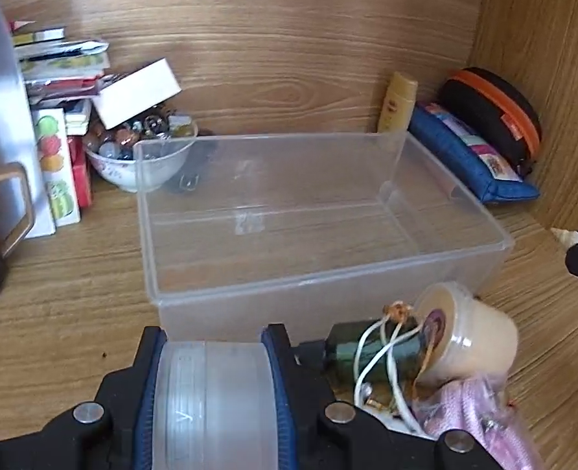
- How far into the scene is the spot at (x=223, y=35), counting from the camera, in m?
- Close to 0.370 metres.
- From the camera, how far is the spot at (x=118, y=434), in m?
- I'd estimate 0.067 metres.
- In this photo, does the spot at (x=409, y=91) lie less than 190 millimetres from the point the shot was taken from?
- no
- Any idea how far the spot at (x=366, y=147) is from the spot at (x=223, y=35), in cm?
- approx 18.3 centimetres
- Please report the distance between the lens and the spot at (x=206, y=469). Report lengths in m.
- Roughly 0.077 metres.
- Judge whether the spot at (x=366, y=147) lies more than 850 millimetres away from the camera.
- no
